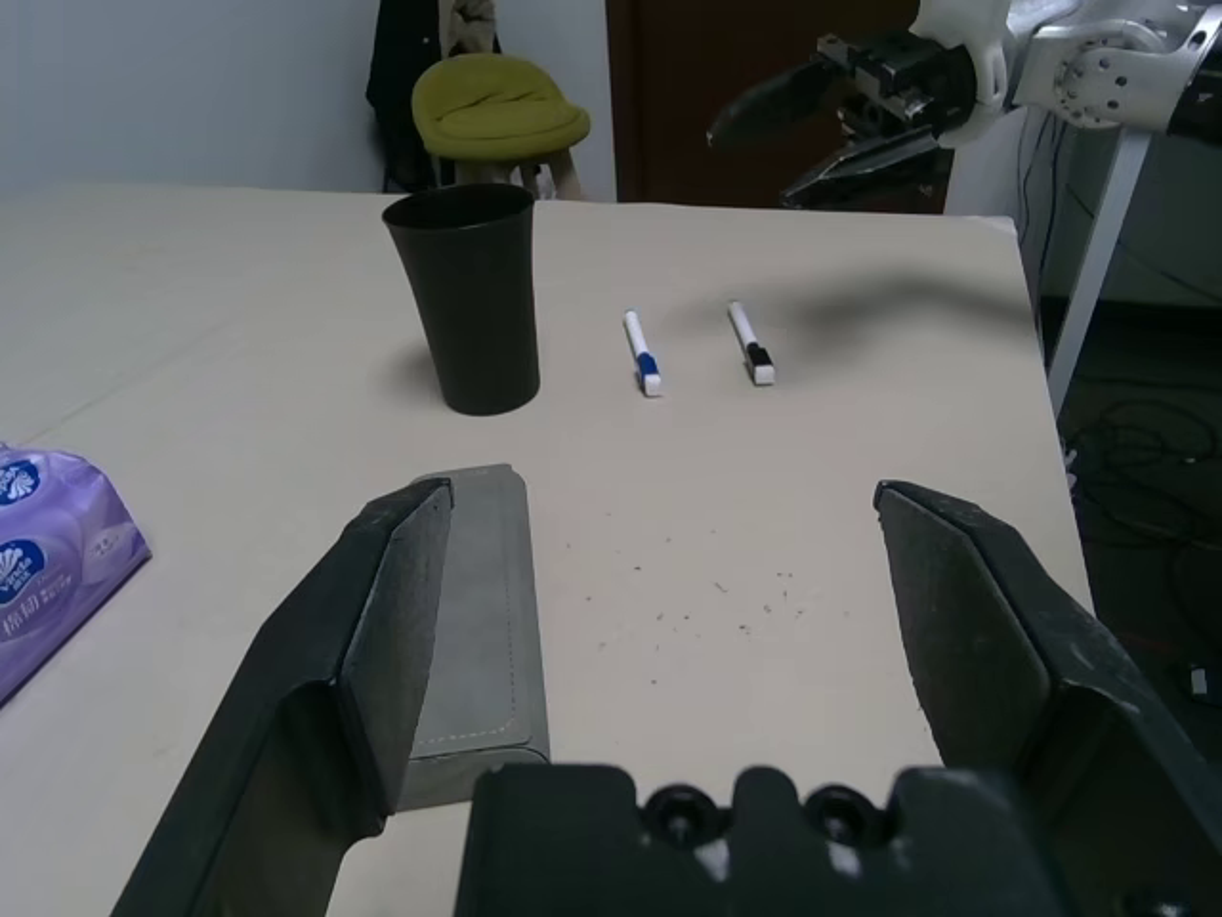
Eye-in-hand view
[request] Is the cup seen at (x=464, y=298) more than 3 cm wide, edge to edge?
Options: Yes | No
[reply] Yes
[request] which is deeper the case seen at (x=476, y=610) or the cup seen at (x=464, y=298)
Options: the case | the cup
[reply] the cup
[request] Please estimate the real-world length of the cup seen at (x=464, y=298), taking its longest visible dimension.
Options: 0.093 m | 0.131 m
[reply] 0.131 m
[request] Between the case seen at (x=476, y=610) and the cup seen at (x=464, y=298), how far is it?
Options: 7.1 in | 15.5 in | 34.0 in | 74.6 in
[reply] 7.1 in
